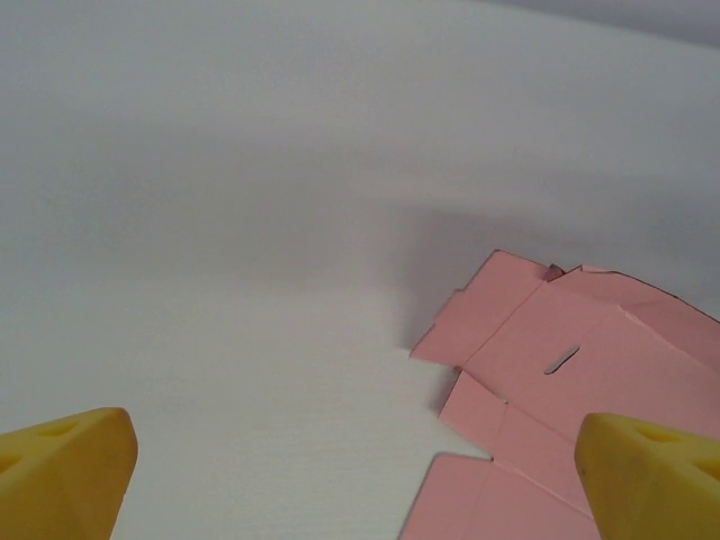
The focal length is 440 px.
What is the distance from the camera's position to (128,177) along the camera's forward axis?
0.293 m

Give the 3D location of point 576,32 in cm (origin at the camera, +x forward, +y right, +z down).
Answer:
(44.3, 22.3, -24.1)

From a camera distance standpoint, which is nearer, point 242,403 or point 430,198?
point 242,403

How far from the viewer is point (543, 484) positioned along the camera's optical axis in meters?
0.288

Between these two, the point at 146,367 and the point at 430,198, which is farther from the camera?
the point at 430,198

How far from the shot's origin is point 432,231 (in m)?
0.332

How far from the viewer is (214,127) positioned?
318 millimetres

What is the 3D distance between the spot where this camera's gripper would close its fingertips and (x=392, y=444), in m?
0.198

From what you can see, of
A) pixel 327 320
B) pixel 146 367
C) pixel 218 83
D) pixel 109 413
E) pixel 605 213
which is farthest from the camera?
pixel 605 213

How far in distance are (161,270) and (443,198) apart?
8.26 inches

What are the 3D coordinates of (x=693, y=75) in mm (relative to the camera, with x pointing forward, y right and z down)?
(460, 355, -204)

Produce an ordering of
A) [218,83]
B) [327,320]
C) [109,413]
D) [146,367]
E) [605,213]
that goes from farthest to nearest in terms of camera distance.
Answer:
[605,213], [218,83], [327,320], [146,367], [109,413]

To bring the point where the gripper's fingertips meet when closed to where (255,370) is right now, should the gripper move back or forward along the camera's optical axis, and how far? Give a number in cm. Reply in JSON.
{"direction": "forward", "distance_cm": 17.9}

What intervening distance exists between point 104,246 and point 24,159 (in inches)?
3.14

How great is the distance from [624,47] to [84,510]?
0.566 metres

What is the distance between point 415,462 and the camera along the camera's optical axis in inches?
10.83

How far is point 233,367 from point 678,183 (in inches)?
16.67

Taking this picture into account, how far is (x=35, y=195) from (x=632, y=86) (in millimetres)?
522

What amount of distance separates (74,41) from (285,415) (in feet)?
0.997

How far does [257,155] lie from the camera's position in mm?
319

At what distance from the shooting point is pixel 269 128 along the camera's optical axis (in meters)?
0.328

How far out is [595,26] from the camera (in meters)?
0.452

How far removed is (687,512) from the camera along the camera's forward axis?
0.065 meters

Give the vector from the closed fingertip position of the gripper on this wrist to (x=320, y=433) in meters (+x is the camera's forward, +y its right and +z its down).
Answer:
(0.175, -0.024, 0.065)

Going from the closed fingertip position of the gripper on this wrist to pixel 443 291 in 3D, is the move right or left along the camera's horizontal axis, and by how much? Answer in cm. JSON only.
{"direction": "right", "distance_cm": 6.1}

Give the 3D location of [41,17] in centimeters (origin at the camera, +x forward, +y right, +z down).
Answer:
(31.5, -22.7, -18.2)

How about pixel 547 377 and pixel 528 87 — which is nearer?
pixel 547 377
